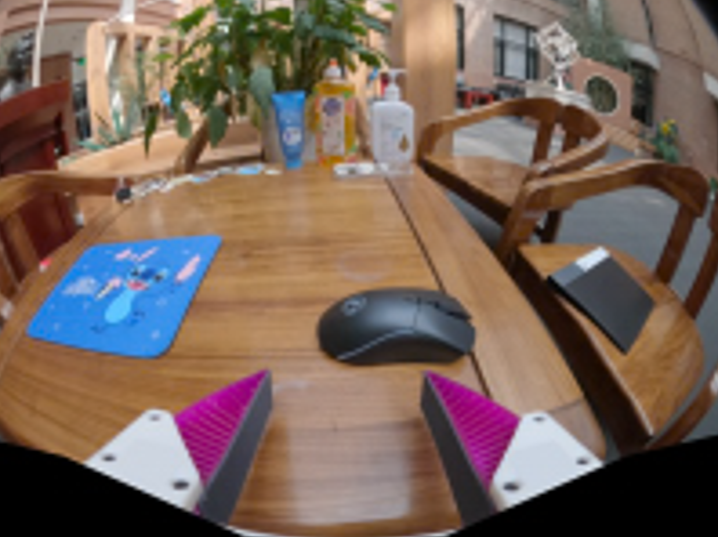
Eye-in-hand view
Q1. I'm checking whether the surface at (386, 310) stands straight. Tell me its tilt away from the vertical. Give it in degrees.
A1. 76 degrees

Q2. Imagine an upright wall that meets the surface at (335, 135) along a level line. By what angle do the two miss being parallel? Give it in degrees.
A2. 2 degrees

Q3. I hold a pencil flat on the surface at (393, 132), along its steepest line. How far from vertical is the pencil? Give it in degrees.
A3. 0 degrees

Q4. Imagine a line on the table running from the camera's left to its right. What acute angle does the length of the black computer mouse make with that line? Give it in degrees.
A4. 0 degrees

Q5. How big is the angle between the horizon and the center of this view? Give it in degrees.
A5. 35 degrees

